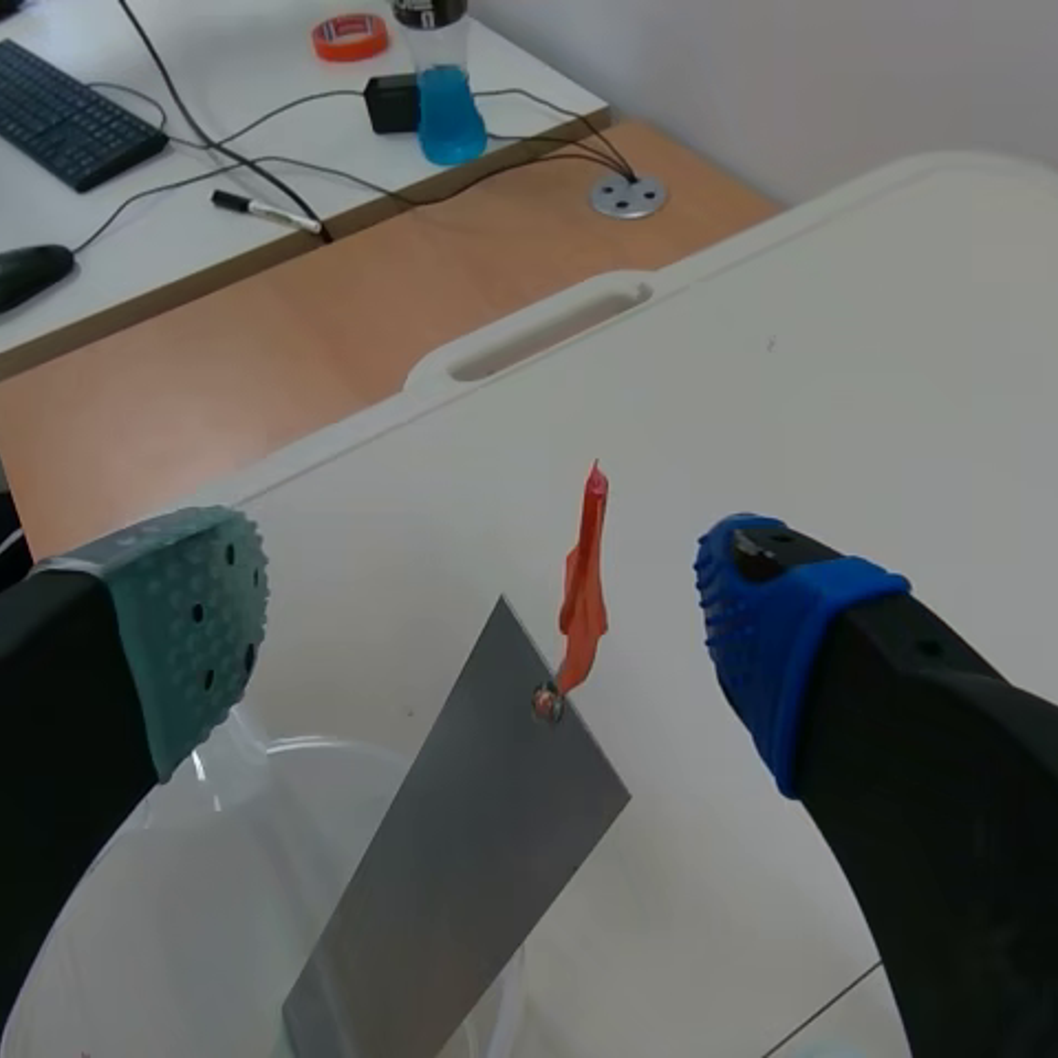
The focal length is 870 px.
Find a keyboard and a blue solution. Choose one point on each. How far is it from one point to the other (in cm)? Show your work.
Keyboard: at (23, 98), depth: about 97.1 cm
Blue solution: at (452, 126), depth: about 83.6 cm
Offset in the image plane: about 51.9 cm
Depth offset = 97.1 - 83.6 = 13.5 cm
Total distance = sqrt(offset in the image plane^2 + depth offset^2) = sqrt(51.9^2 + 13.5^2) = 53.6 cm
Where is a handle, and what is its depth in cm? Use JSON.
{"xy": [600, 298], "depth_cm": 40.4}
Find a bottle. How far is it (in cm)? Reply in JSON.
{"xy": [439, 60], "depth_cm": 79.7}
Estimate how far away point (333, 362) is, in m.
0.70
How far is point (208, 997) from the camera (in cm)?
23.2
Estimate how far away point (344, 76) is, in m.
0.97
